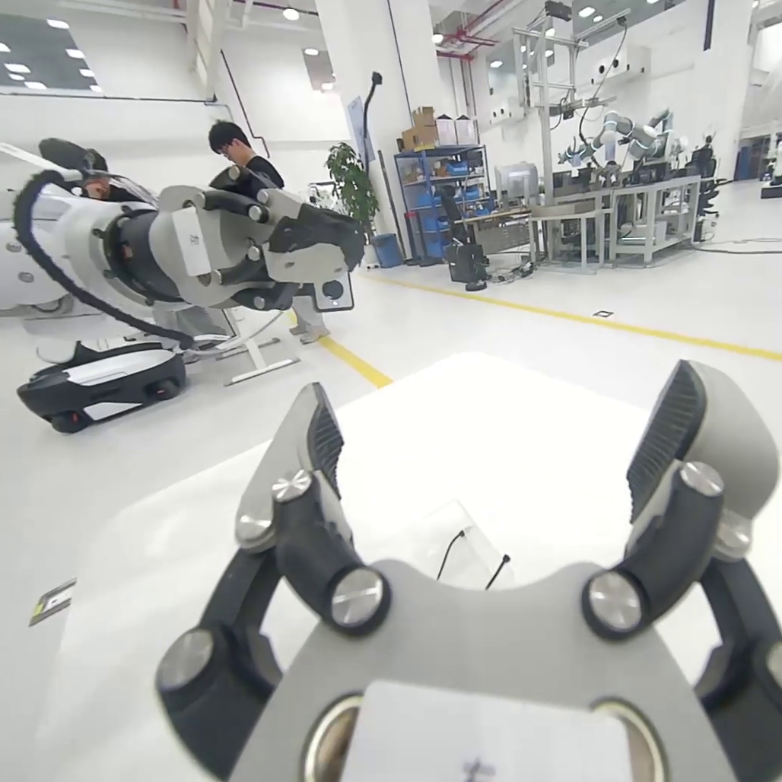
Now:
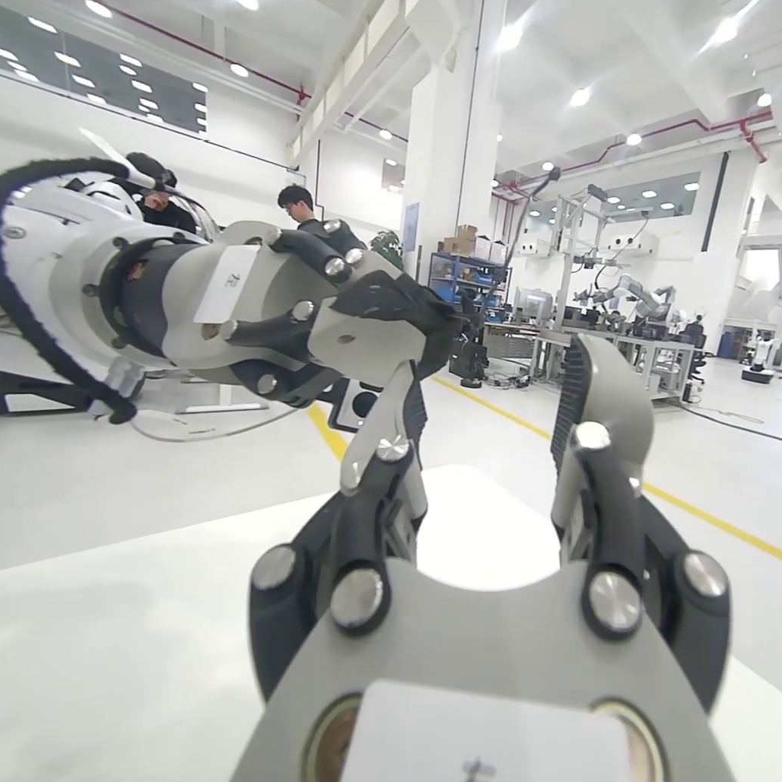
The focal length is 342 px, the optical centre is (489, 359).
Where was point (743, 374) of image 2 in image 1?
[762, 192]
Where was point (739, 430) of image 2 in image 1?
[757, 255]
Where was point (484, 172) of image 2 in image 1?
[420, 28]
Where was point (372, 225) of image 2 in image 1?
[321, 142]
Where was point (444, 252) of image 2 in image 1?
[407, 151]
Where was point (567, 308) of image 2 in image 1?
[555, 175]
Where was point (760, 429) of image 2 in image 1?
[779, 247]
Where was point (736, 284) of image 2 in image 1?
[750, 81]
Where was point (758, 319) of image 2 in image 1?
[777, 120]
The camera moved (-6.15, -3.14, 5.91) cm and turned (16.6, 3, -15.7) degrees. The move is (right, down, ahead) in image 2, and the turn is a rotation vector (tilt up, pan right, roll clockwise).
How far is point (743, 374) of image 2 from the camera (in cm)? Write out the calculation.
Same point in image 1: (762, 192)
Lens distortion: small
With the camera's turn undone = (762, 192) rotated by (-16.6, -3, 15.7) degrees = (737, 373)
Parallax in x = 737 - 743 = -6 px, too small to triangulate
Depth by eye ≈ 601.0 cm
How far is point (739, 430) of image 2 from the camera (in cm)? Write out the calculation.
Same point in image 1: (757, 255)
Lens distortion: small
With the camera's turn undone = (757, 255) rotated by (-16.6, -3, 15.7) degrees = (730, 427)
Parallax in x = 730 - 739 = -9 px, too small to triangulate
Depth by eye ≈ 352.8 cm
